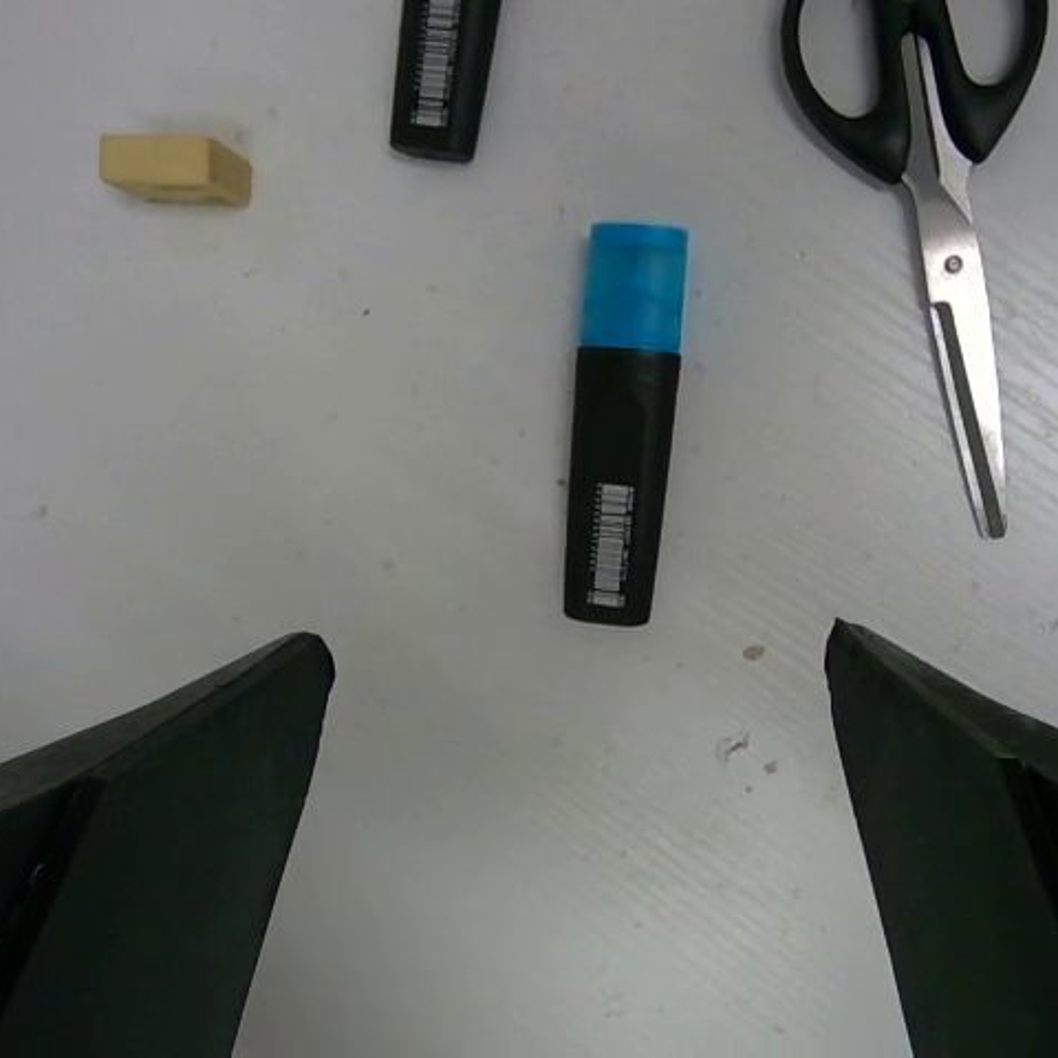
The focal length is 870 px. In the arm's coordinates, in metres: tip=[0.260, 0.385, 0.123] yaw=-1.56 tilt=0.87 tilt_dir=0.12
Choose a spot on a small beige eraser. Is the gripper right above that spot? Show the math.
Small beige eraser: at (148, 166)
Spot straight below the gripper: (629, 603)
Offset right in the picture: about -0.127 m
Offset up in the picture: about 0.118 m
Picture right, in the arm's axes = (cos(yaw), sin(yaw)) = (cos(-1.56), sin(-1.56)) = (0.011, -1.000)
Picture up, in the arm's axes = (-sin(yaw), cos(yaw)) = (1.000, 0.011)
Move = offset right * picture right + offset up * picture up = -0.127 * (0.011, -1.000) + 0.118 * (1.000, 0.011) = (0.117, 0.128) m
New position = tip + move = (0.260, 0.385) + (0.117, 0.128) = (0.377, 0.513) m
Distance to move = sqrt(0.117^2 + 0.128^2) = 0.173 m
Lined up (within 0.02 m)? 0.173 >= 0.02, so no
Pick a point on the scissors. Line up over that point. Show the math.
Scissors: at (962, 115)
Spot straight below the gripper: (629, 603)
Offset right in the picture: about 0.085 m
Offset up in the picture: about 0.122 m
Picture right, in the arm's axes = (cos(yaw), sin(yaw)) = (cos(-1.56), sin(-1.56)) = (0.011, -1.000)
Picture up, in the arm's axes = (-sin(yaw), cos(yaw)) = (1.000, 0.011)
Move = offset right * picture right + offset up * picture up = 0.085 * (0.011, -1.000) + 0.122 * (1.000, 0.011) = (0.123, -0.084) m
New position = tip + move = (0.260, 0.385) + (0.123, -0.084) = (0.383, 0.301) m
Distance to move = sqrt(0.123^2 + (-0.084)^2) = 0.149 m
Lined up already (within 0.02 m)? 0.149 >= 0.02, so no
